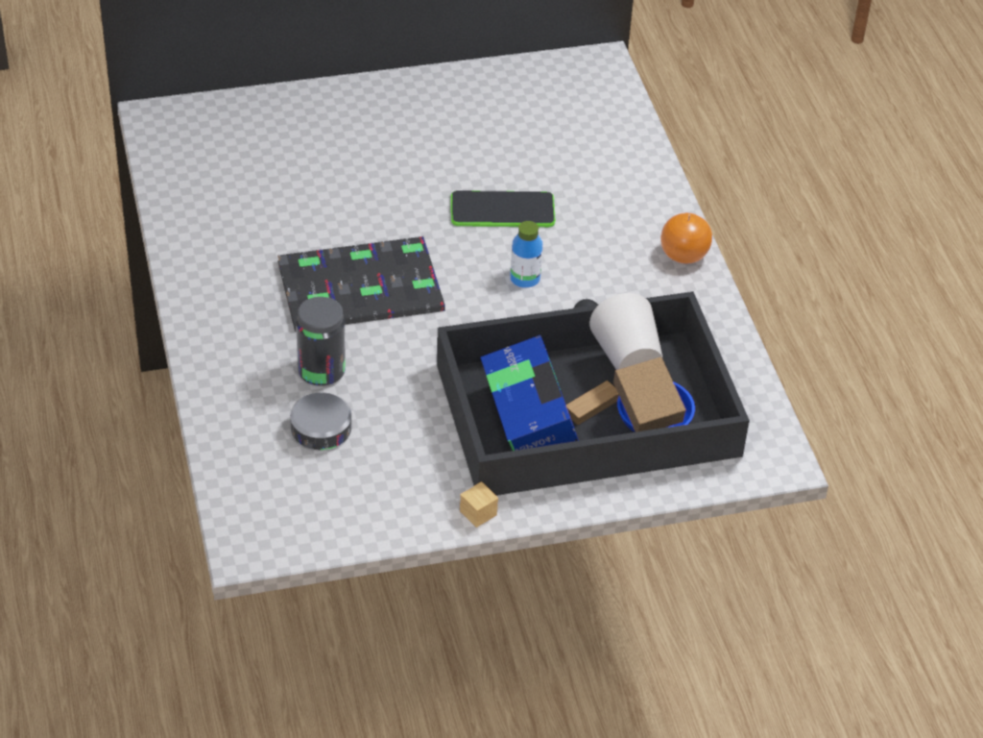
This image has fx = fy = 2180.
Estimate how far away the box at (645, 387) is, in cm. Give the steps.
Real size ≈ 9.7 cm
Edge pixels: (635, 364), (663, 427)
Size in pixels = sqrt((663 - 635)^2 + (427 - 364)^2) = 69 px
Distance = focal length * real size / size in pixels = 2180 * 9.7 / 69 = 306.5 cm
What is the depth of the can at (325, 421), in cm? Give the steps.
Real size ≈ 8.4 cm
Edge pixels: (290, 421), (351, 421)
Size in pixels = 351 - 290 = 61 px
Distance = focal length * real size / size in pixels = 2180 * 8.4 / 61 = 300.2 cm
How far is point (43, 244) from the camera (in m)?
4.185
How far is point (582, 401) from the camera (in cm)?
306.5
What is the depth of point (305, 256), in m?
3.260
